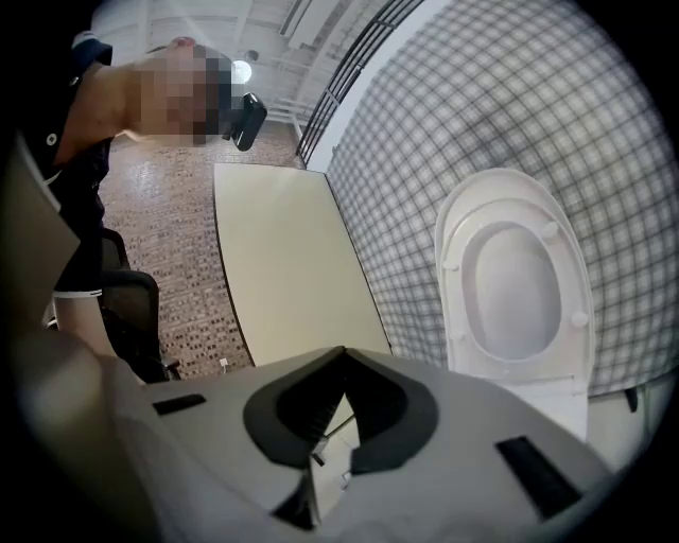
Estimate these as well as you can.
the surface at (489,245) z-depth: 314 mm
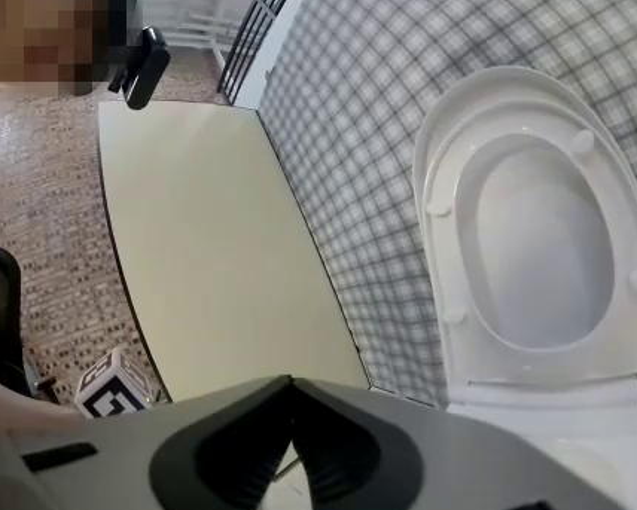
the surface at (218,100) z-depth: 2971 mm
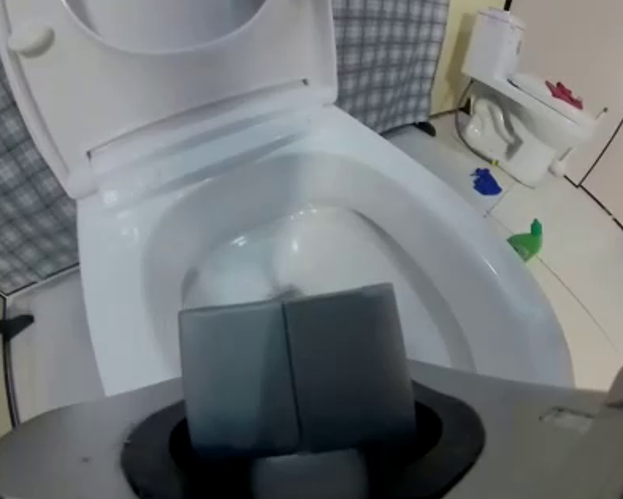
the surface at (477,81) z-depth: 890 mm
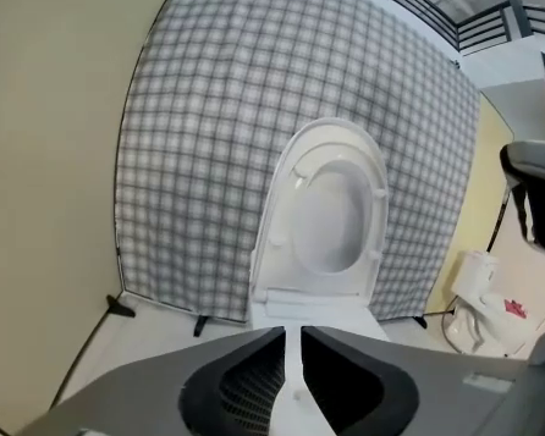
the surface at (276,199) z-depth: 443 mm
